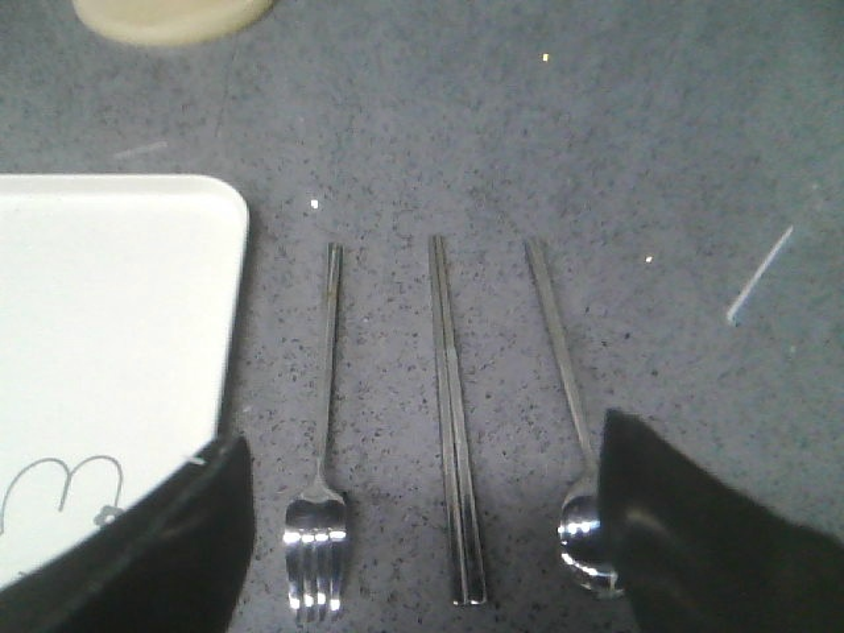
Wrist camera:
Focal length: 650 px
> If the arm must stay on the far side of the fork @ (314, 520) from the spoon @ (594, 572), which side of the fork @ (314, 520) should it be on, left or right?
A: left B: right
A
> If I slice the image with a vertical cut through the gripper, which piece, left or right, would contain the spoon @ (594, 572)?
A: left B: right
B
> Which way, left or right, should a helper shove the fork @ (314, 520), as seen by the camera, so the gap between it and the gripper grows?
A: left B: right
A
